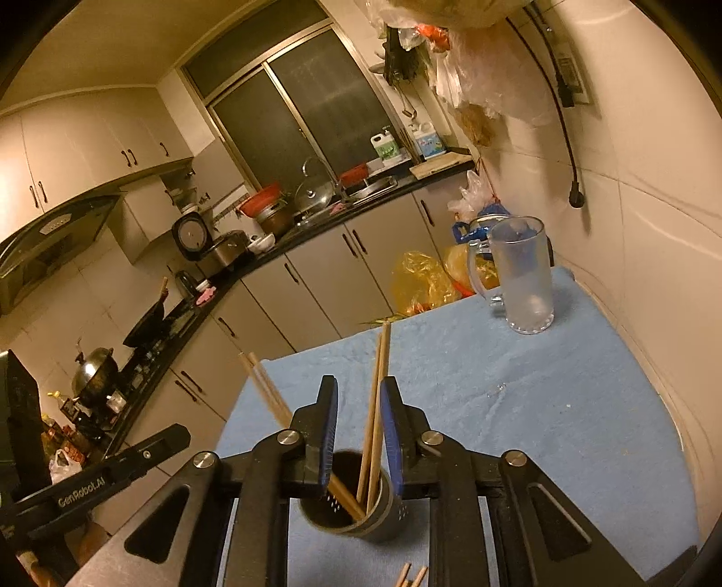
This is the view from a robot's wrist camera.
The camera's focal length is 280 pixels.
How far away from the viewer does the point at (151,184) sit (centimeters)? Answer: 125.8 cm
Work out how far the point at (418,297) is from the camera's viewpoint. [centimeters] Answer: 72.7 cm
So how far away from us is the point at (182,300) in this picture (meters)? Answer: 1.645 m
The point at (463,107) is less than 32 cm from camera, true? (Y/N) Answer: N
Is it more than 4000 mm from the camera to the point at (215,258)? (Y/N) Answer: N
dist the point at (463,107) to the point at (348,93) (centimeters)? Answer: 123.4 cm
